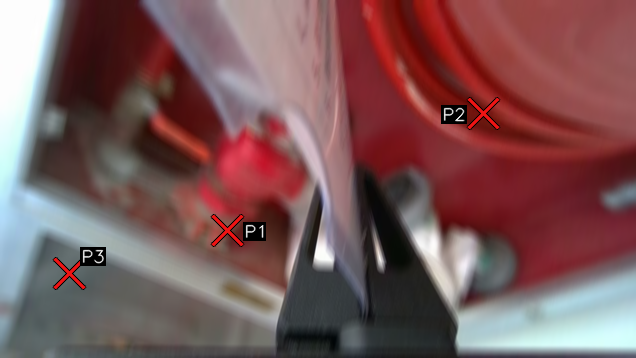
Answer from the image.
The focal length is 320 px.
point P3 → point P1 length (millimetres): 248
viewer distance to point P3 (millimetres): 479
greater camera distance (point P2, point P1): point P1
